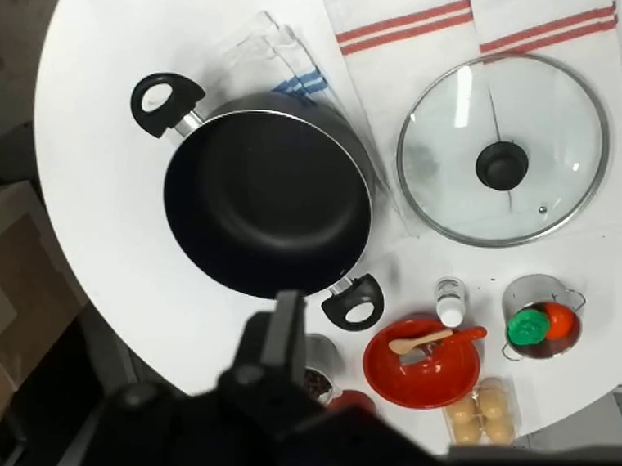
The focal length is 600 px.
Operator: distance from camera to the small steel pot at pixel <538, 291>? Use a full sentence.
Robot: The camera depth at the small steel pot at pixel <538, 291> is 77.2cm.
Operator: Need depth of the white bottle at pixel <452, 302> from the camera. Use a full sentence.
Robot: The camera depth at the white bottle at pixel <452, 302> is 76.9cm.
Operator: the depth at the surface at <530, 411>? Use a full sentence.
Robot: The z-distance from the camera to the surface at <530, 411> is 91.3cm.
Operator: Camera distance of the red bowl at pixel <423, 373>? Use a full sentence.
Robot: In camera coordinates, the red bowl at pixel <423, 373> has a depth of 87.1cm.
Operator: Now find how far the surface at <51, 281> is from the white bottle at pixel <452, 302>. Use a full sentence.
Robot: The Euclidean distance from the white bottle at pixel <452, 302> to the surface at <51, 281> measures 93.6cm.
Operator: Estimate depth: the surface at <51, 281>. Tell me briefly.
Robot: The surface at <51, 281> lies at roughly 134.1cm from the camera.
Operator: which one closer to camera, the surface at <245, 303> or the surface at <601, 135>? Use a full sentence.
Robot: Depth-wise, of the surface at <245, 303> and the surface at <601, 135>, the nearer is the surface at <601, 135>.
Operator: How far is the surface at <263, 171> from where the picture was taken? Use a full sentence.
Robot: In camera coordinates, the surface at <263, 171> has a depth of 78.5cm.
